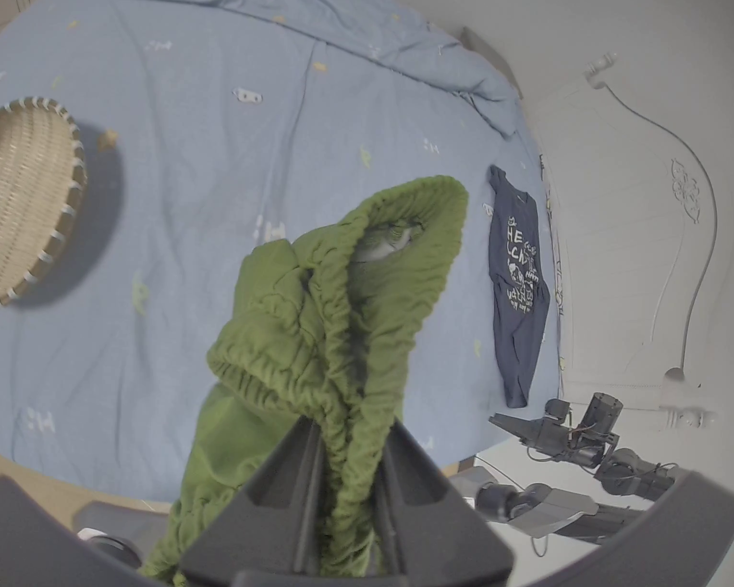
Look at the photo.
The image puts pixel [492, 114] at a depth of 69 centimeters.
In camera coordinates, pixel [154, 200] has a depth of 24 centimeters.
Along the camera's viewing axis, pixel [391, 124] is 47 centimeters out.
